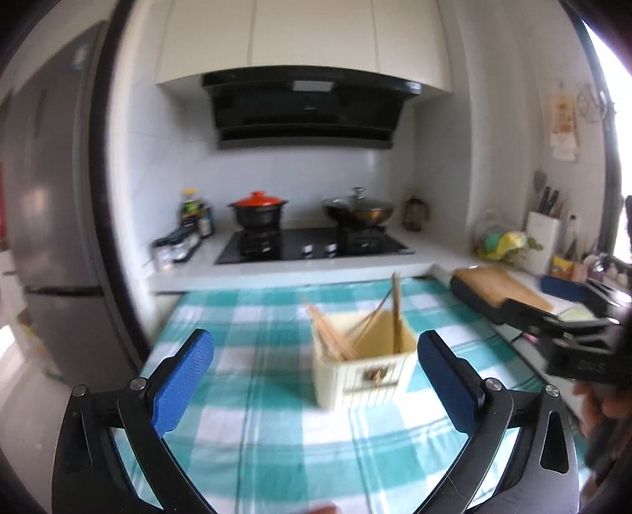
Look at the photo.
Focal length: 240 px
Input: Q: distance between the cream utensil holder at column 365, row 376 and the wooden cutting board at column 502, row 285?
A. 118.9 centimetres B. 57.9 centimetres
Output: B
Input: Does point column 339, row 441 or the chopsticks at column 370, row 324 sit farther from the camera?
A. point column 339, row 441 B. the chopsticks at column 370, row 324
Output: B
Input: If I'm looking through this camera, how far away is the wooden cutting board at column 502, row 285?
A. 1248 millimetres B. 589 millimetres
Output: B
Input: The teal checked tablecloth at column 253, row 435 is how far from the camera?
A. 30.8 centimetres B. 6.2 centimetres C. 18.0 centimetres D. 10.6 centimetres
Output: A
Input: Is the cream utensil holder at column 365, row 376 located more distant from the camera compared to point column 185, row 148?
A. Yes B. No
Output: B
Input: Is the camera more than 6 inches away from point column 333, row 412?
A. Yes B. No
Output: A
